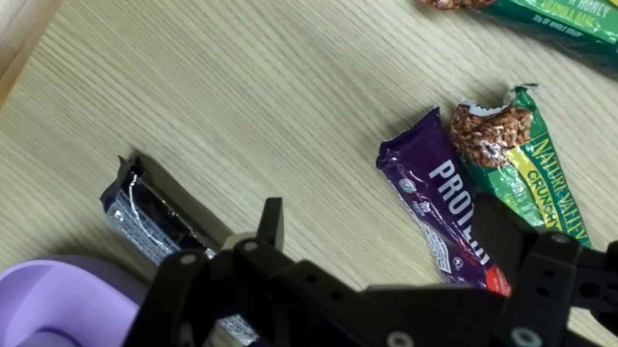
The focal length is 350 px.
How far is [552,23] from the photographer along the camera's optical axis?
163 millimetres

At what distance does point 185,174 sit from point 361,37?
13.9 cm

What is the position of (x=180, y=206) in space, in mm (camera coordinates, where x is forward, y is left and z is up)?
(237, 88, -25)

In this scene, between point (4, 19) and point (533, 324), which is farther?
point (4, 19)

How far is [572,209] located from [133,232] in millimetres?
253

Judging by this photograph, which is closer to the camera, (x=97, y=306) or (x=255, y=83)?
(x=255, y=83)

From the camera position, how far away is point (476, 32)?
7.45 inches

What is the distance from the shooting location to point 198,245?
22.3 cm

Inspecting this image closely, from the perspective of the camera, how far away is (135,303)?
0.732ft

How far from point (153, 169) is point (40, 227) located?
104 millimetres

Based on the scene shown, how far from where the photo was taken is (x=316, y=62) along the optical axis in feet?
0.67

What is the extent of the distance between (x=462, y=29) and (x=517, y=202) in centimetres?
9.6

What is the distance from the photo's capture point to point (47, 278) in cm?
26.1

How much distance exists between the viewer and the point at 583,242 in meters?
0.19

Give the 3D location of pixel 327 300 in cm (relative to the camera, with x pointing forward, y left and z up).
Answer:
(8.1, -0.3, -3.0)

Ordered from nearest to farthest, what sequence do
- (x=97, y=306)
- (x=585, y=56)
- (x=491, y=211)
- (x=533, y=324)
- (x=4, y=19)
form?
(x=533, y=324)
(x=491, y=211)
(x=585, y=56)
(x=4, y=19)
(x=97, y=306)

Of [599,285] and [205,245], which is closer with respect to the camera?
[599,285]

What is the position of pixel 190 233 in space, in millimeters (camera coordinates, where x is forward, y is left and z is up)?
(222, 76, -41)

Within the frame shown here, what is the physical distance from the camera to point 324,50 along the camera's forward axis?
0.659ft

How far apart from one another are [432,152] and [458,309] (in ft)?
0.37

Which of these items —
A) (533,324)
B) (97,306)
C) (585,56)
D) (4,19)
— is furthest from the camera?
(97,306)

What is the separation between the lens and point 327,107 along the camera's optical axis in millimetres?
209

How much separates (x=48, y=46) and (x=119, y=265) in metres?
0.15
